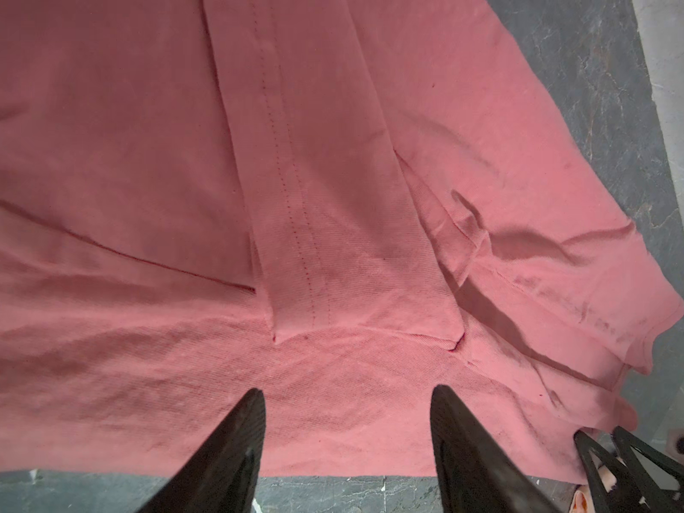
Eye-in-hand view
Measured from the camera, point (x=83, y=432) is 11.8cm away.
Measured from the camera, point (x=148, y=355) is 12.0cm away.
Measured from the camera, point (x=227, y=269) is 12.4cm away.
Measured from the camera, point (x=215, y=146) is 10.9cm away.
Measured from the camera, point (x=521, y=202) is 18.5cm away.
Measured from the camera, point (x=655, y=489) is 25.7cm away.
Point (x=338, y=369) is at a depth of 15.5cm.
